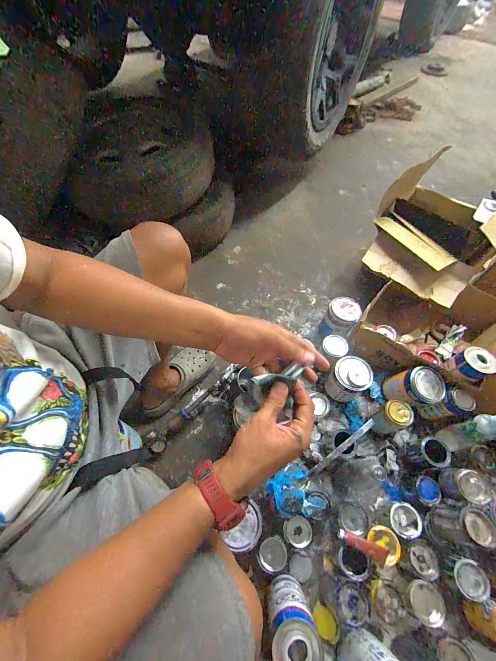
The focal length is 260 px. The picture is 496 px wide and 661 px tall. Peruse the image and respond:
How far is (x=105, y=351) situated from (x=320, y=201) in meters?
1.313

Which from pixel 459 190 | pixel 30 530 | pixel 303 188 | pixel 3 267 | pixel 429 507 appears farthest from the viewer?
pixel 459 190

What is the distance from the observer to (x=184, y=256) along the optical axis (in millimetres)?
500

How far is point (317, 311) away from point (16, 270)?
2.878 feet

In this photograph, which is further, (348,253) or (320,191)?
(320,191)

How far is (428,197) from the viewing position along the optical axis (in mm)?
1036

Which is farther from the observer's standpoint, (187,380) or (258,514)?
(187,380)

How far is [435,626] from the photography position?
20.12 inches

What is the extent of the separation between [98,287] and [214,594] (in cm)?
37.8

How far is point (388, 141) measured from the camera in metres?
1.720

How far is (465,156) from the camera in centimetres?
162.3

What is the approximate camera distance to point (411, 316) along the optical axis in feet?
3.343

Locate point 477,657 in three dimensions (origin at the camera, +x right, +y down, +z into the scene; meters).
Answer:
(0.443, 0.635, 0.484)

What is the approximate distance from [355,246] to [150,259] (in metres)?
1.027

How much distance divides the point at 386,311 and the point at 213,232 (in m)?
0.772

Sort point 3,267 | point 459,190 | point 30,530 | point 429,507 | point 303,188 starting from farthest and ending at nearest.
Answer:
point 459,190 → point 303,188 → point 429,507 → point 30,530 → point 3,267

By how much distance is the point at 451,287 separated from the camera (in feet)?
2.897

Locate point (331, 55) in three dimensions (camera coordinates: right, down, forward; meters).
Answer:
(0.337, -1.114, 1.125)

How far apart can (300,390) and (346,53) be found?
151.0 centimetres

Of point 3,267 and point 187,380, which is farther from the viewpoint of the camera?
point 187,380

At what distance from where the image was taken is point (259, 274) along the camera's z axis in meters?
1.083

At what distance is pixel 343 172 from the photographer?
163.3cm

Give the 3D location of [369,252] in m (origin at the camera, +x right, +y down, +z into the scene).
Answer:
(0.424, -0.270, 0.944)
